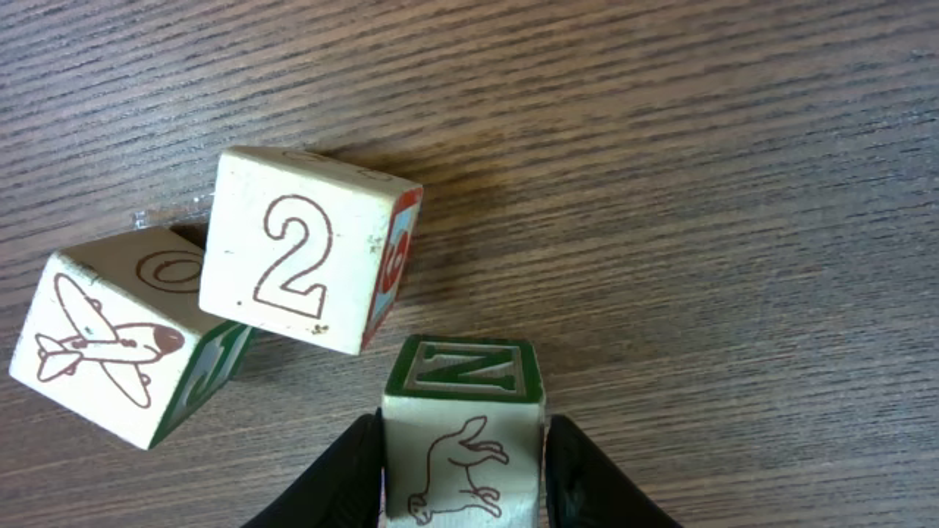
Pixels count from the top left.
Query: To separate the airplane cube at (125,352) from the gripper, is it good advice to move the airplane cube at (125,352) toward the camera image's left?
Result: Yes.
Query: Mirror this picture across its vertical midline: is the airplane cube at (125,352) now right or left of centre?
Result: Right.
Query: Cropping away the half of the image without the cream picture cube at (314,214), which half would be kept, left or right?
Result: Left.
